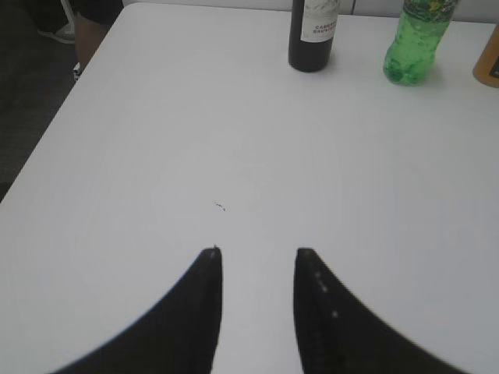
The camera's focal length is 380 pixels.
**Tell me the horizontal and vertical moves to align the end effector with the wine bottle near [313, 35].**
Right 0.072m / up 0.070m

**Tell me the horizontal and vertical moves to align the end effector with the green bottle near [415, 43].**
Right 0.190m / up 0.060m

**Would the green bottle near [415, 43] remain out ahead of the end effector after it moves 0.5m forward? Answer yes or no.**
No

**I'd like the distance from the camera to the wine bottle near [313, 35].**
0.471m

